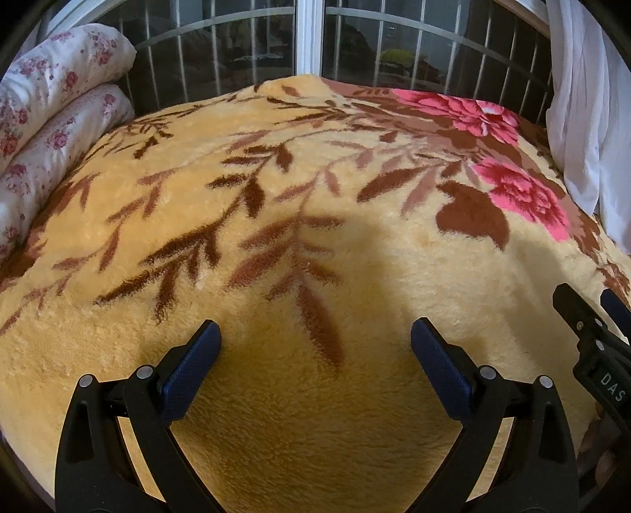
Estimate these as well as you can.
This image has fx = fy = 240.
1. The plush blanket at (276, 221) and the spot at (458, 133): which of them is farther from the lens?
The spot at (458, 133)
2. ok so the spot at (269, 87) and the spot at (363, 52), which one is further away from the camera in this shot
The spot at (363, 52)
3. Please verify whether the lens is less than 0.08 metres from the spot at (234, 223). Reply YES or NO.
NO
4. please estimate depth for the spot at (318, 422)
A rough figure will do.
Approx. 0.08 metres
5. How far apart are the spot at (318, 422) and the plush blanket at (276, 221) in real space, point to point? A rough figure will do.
Approx. 0.14 metres
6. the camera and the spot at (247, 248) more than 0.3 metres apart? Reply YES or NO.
NO
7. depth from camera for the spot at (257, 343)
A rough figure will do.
Approx. 0.11 metres
